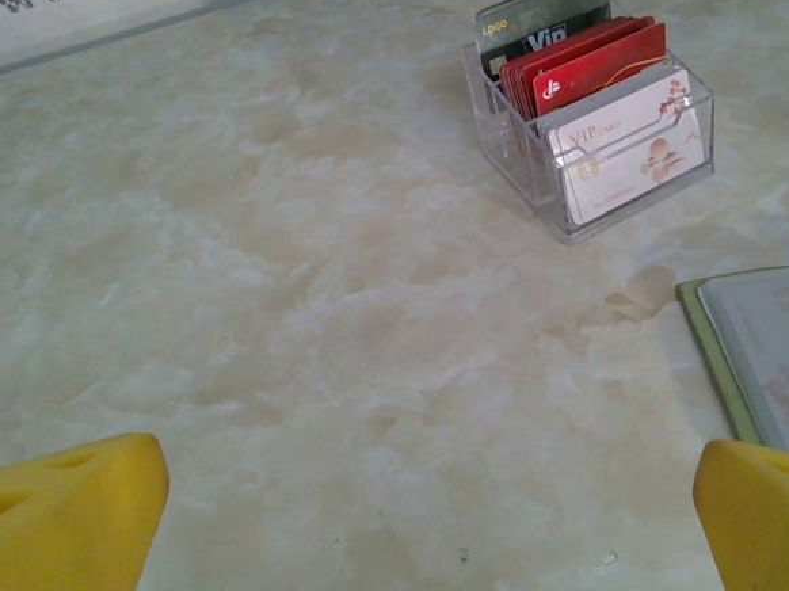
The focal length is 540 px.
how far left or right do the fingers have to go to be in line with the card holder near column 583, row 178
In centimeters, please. Around 8.2 cm right.
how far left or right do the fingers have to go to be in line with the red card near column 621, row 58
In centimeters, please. Around 10.4 cm right.
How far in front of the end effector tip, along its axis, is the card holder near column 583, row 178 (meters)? It's 0.208 m.
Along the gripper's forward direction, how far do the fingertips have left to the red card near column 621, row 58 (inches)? 9.4 in ahead.
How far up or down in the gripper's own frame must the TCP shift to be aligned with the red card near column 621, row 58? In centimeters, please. The gripper should go 4.9 cm up.
